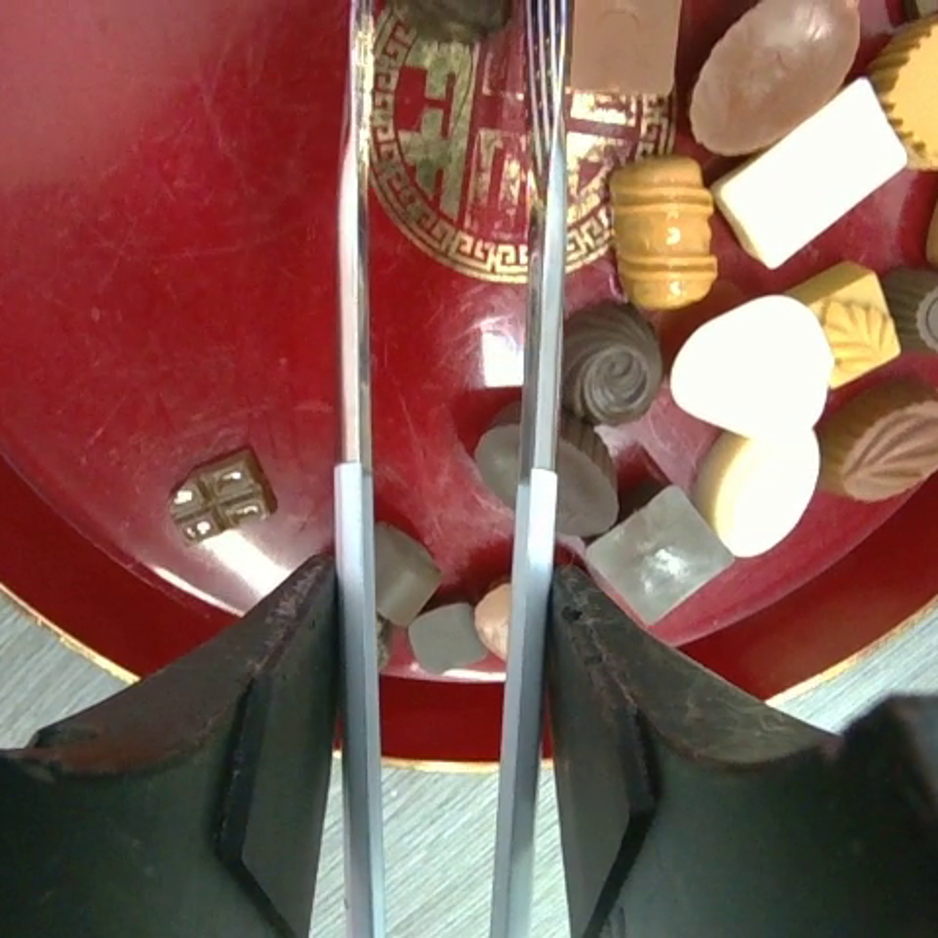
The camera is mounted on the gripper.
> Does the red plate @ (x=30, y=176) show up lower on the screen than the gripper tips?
No.
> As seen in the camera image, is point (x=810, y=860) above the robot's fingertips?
No.
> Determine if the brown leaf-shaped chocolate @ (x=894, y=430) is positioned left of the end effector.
No.
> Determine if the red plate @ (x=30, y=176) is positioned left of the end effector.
Yes.
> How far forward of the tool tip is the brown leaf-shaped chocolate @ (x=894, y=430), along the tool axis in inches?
2.1 in.
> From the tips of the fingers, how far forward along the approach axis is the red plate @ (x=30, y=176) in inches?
3.2 in.
